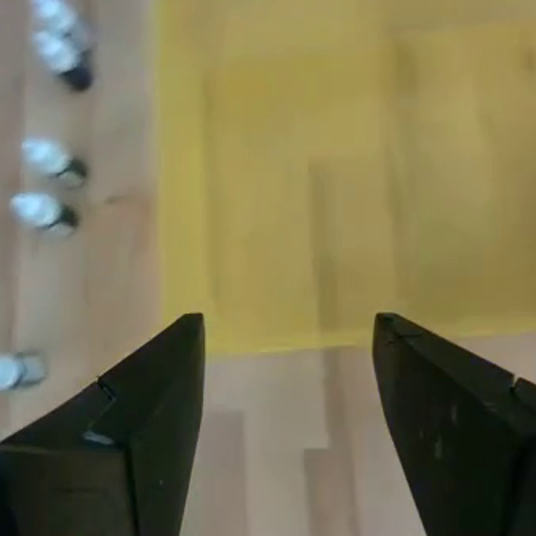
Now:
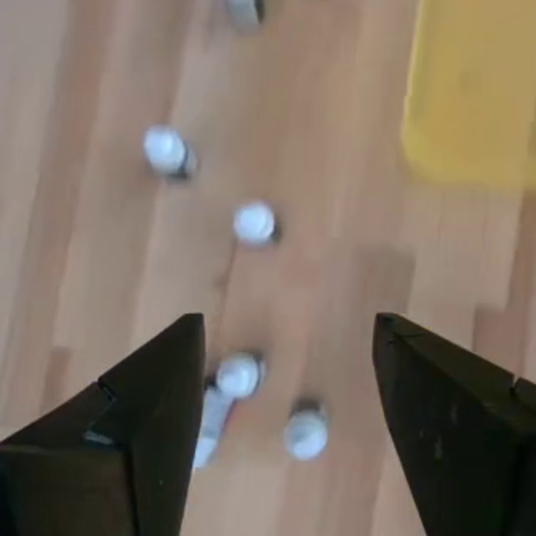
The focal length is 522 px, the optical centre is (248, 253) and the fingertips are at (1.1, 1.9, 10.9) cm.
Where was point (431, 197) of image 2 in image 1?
[246, 365]
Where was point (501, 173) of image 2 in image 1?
[300, 331]
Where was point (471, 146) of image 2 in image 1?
[270, 312]
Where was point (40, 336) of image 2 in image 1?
out of view
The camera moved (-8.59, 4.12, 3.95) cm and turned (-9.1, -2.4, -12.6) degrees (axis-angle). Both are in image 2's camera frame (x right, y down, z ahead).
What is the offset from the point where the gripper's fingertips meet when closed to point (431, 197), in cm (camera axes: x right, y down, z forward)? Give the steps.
Same point in image 1: (246, 365)
Lens distortion: small
With the camera's turn undone = (246, 365) rotated by (9.1, 2.4, 12.6) degrees = (253, 280)
Disparity in x = 253 - 431 = -178 px
Pixels from centre = 253 - 248 = 5 px
Depth = (focal length * move right - pixels from centre * move ahead) / disparity = (522 * (-8.59) - 5 * 3.95) / (-178) = (-4483.98 - 19.75) / (-178) = -4503.73 / (-178) = 25.3 cm
Right of the camera = (x - centre x) * depth / focal length = (431 - 248) * 25.3 / 522 = 8.9 cm
Down from the camera = (y - centre y) * depth / focal length = (197 - 253) * 25.3 / 522 = -2.7 cm
Offset = (right, down, depth) - fingertips = (8.9, -2.7, 25.3) - (1.1, 1.9, 10.9) = (7.8, -4.6, 14.4) cm
Between the fingers? no
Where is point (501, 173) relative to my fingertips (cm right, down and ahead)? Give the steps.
Same point in image 1: (300, 331)
Lens distortion: small
With the camera's turn undone = (300, 331) rotated by (9.1, 2.4, 12.6) degrees = (312, 260)
Disparity in x = 312 - 501 = -189 px
Pixels from centre = 312 - 248 = 64 px
Depth = (focal length * move right - pixels from centre * move ahead) / disparity = (522 * (-8.59) - 64 * 3.95) / (-189) = (-4483.98 - 252.8) / (-189) = -4736.78 / (-189) = 25.1 cm
Right of the camera = (x - centre x) * depth / focal length = (501 - 248) * 25.1 / 522 = 12.2 cm
Down from the camera = (y - centre y) * depth / focal length = (173 - 253) * 25.1 / 522 = -3.8 cm
Offset = (right, down, depth) - fingertips = (12.2, -3.8, 25.1) - (1.1, 1.9, 10.9) = (11.1, -5.7, 14.2) cm
Between the fingers? no
